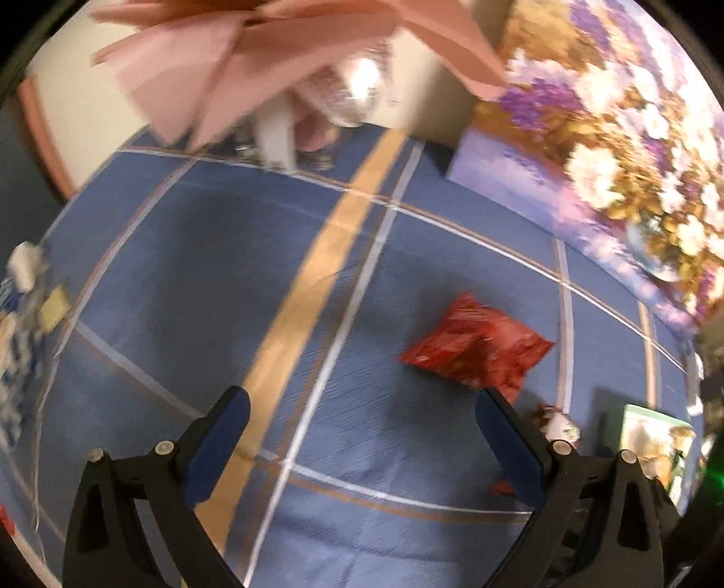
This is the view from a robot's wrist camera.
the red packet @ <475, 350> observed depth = 151 mm
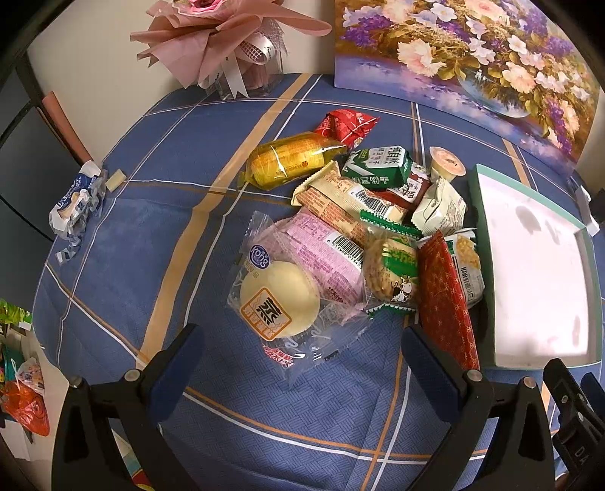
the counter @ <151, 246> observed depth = 230 mm
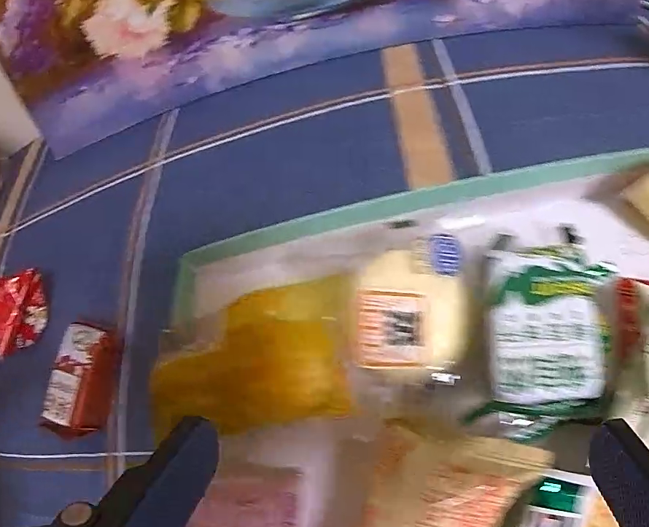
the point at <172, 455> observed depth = 85 mm
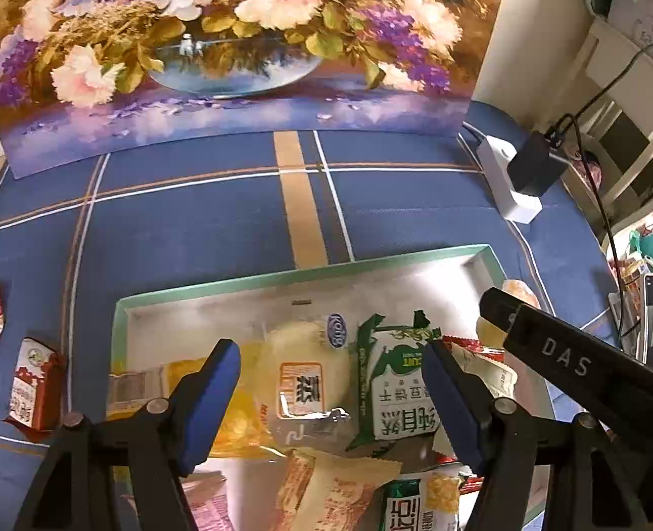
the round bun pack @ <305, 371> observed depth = 154 mm
